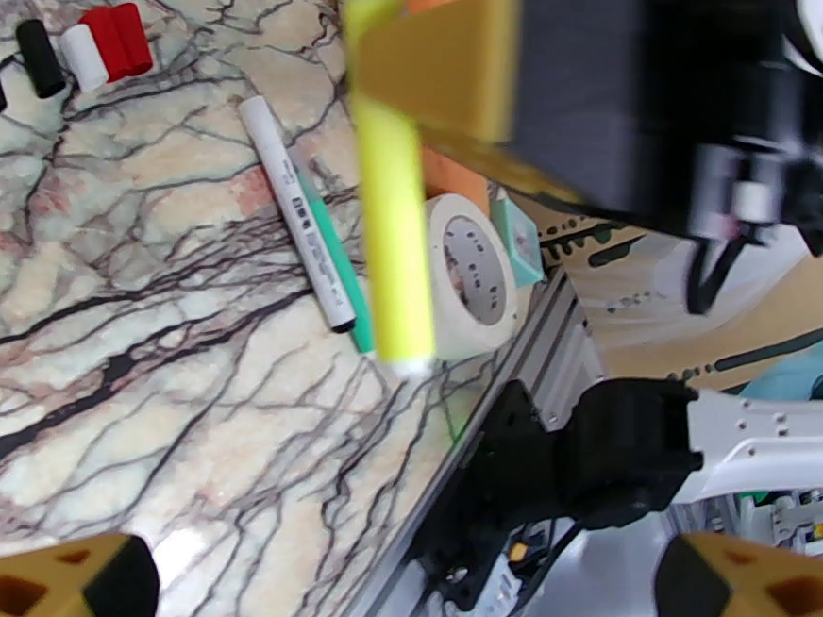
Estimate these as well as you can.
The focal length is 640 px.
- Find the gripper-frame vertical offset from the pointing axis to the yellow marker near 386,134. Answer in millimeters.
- up 42mm
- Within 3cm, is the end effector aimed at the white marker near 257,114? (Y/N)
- N
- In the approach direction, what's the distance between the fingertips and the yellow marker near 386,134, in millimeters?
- 86mm
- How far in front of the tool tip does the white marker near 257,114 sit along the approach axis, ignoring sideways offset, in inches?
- 11.7in
